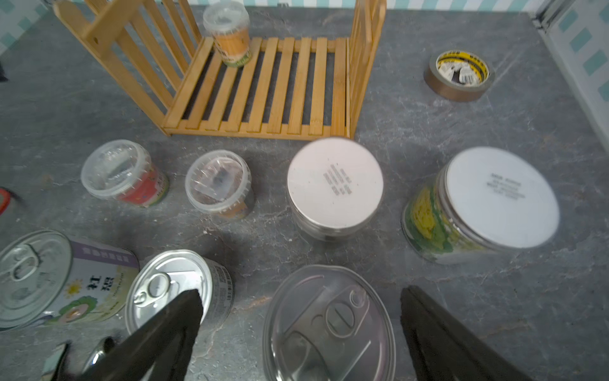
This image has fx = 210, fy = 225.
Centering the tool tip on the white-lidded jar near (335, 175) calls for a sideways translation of 3.0 centimetres to the right.
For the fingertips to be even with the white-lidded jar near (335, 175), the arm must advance 11.1 centimetres.
